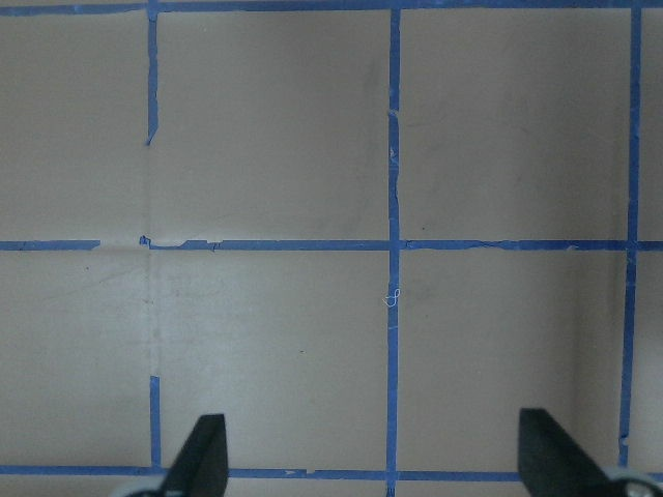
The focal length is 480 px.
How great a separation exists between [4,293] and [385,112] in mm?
434

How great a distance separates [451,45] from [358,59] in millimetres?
92

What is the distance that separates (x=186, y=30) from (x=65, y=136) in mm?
163

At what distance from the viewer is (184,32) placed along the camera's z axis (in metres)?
0.480

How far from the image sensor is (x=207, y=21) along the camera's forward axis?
479 millimetres

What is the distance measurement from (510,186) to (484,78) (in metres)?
0.110

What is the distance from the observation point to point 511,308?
48.7cm

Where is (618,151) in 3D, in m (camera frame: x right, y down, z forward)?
(0.283, -0.096, 0.476)

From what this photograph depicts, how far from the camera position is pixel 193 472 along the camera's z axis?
113 millimetres

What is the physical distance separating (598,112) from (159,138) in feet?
1.438

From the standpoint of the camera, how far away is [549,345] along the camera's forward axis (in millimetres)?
488

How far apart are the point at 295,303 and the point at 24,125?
1.085 ft

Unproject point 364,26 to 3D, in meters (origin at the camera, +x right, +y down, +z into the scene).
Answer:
(0.030, -0.220, 0.476)

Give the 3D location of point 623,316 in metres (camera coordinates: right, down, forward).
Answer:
(0.292, 0.068, 0.485)

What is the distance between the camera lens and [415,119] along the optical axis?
18.88 inches

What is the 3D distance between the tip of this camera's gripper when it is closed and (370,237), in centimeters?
33.5

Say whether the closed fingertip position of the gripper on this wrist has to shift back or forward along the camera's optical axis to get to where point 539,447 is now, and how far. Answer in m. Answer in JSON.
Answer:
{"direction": "back", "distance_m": 0.030}

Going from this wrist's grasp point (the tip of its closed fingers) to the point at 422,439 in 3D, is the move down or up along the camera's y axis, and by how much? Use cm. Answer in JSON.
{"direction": "down", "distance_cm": 13.9}

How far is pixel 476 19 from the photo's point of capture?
1.550 ft

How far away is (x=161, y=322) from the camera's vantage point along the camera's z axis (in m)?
0.496

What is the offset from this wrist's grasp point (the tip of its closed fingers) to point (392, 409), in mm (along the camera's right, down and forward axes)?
(48, 108, 335)

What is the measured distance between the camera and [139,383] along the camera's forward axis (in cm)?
50.0
